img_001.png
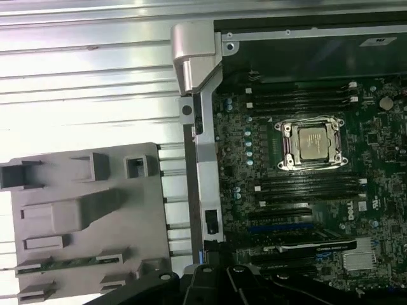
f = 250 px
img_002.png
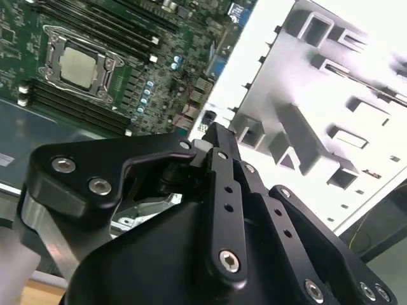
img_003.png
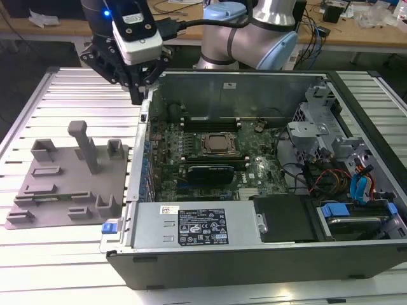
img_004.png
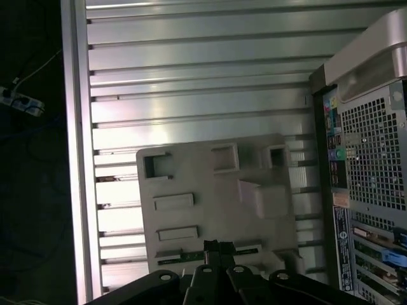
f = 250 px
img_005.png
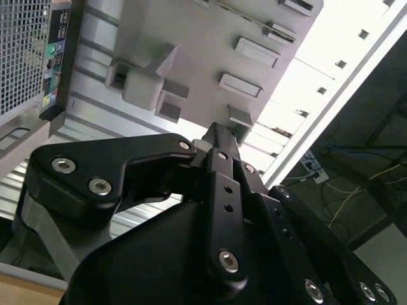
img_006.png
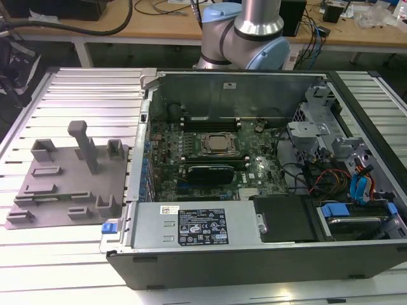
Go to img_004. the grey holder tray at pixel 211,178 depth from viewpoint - 0.36m.
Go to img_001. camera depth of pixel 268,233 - 0.33m.
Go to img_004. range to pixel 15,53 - 1.19m.
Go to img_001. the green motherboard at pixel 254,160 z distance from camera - 0.36m.
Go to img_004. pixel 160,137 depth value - 0.37m.
